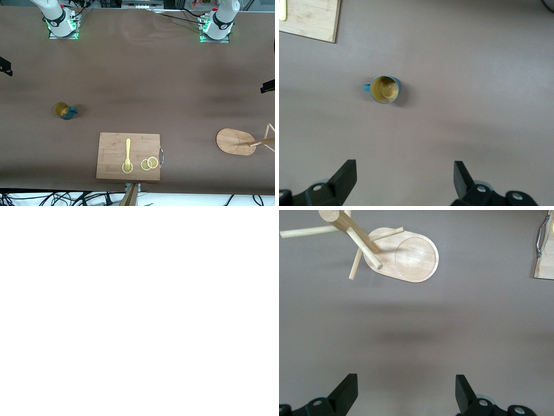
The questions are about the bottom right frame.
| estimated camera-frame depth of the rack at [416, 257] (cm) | 48.4 |
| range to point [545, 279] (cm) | 52.8 |
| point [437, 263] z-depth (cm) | 49.0 |
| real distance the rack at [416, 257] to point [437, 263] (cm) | 6.2 |
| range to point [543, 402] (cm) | 63.7 |
